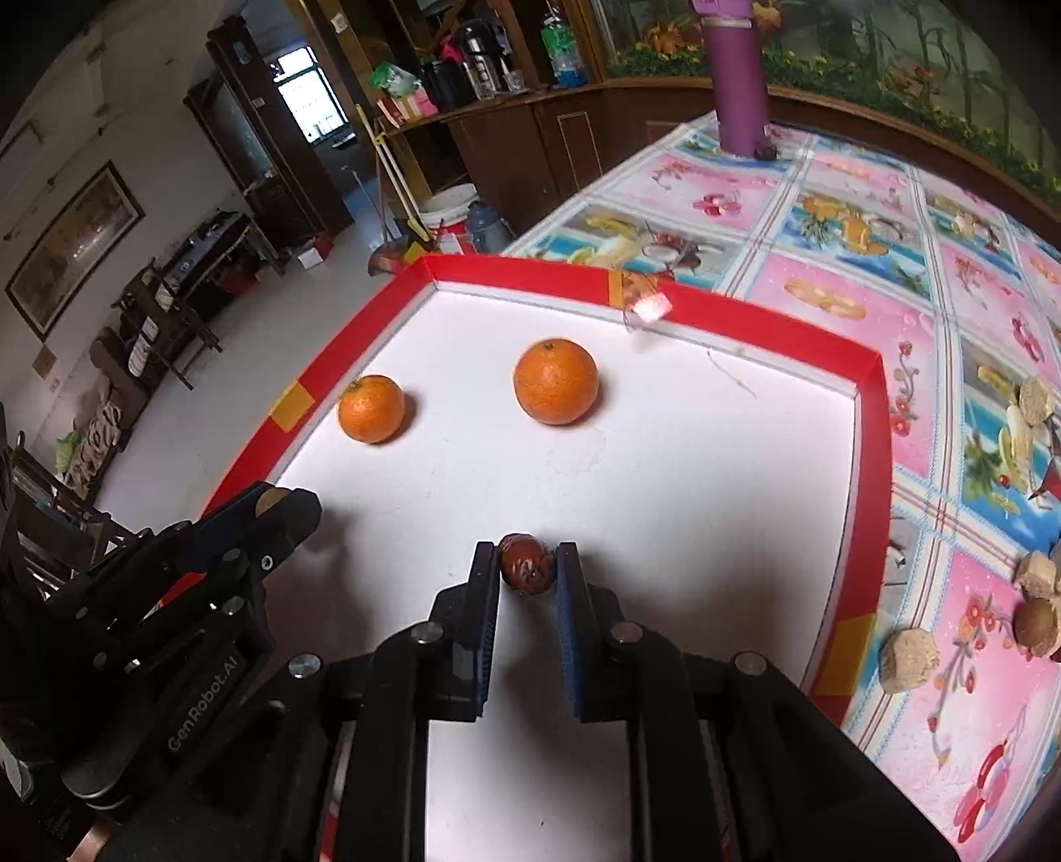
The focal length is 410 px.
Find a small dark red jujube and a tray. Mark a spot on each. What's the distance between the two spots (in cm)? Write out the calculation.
Small dark red jujube: pixel (528, 564), depth ~ 11.4 cm
Tray: pixel (869, 398), depth ~ 12.4 cm
Difference in the image plane ~ 15.1 cm
Depth difference = 12.4 - 11.4 = 1.0 cm
Distance = sqrt(difference in the image plane**2 + depth difference**2) = sqrt(15.1**2 + 1.0**2) = 15.1 cm
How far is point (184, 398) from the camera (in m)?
2.235
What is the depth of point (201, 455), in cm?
169.6
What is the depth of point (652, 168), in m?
0.303
